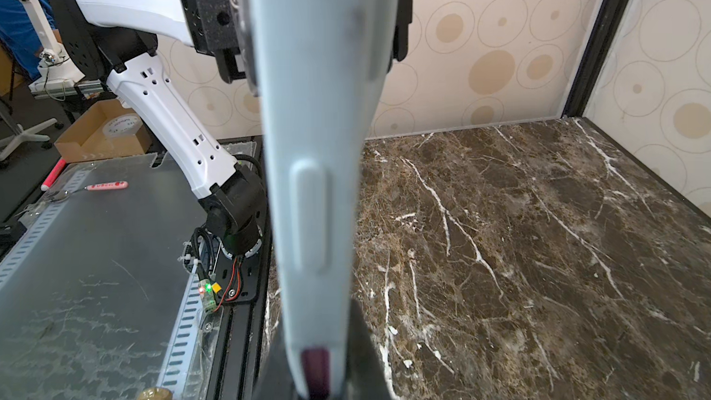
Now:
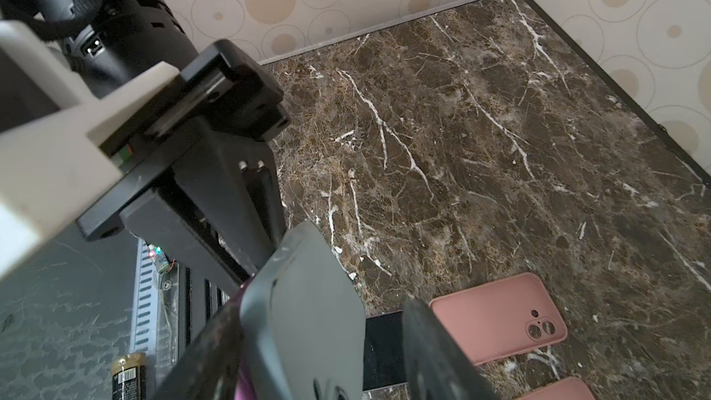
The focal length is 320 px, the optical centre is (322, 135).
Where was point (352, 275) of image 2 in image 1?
[408, 362]
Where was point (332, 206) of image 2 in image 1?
[389, 282]
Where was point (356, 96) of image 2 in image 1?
[419, 183]
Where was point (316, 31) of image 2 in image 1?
[383, 124]
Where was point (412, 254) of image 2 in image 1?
[479, 353]
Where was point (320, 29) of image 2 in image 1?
[386, 123]
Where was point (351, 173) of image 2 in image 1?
[411, 253]
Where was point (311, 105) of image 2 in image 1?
[373, 183]
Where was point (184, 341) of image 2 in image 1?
[213, 394]
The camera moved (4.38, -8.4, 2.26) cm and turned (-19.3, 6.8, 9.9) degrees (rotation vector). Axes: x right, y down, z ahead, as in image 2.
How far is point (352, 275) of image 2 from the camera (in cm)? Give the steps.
Same point in image 1: (408, 362)
Lens distortion: small, but non-square pixels can throw off triangulation
Estimated depth ≈ 45.0 cm
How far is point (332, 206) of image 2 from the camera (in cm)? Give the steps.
Same point in image 1: (389, 282)
Lens distortion: small, but non-square pixels can throw off triangulation
Estimated depth ≈ 50.7 cm
